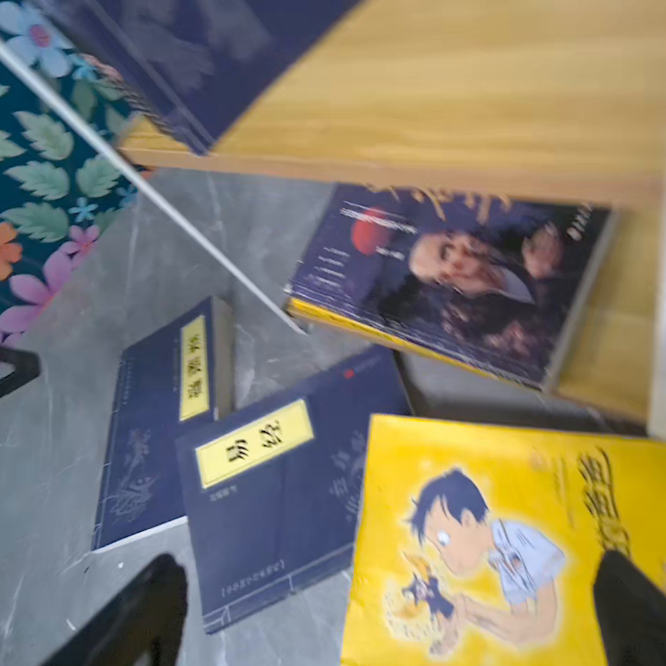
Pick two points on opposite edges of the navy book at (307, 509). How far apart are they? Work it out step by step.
Physical size: about 13.0 cm
Opposite edges: (257, 403), (336, 571)
Size in the image = sqrt((336 - 257)^2 + (571 - 403)^2) = 186 px
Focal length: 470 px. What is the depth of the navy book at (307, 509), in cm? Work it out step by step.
Distance = focal length * physical size / size in the image = 470 * 13.0 / 186 = 32.8 cm
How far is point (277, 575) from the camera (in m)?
0.32
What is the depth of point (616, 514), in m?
0.25
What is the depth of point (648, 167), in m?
0.13
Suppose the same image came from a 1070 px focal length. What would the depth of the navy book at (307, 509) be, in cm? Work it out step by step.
Distance = focal length * physical size / size in the image = 1070 * 13.0 / 186 = 74.8 cm
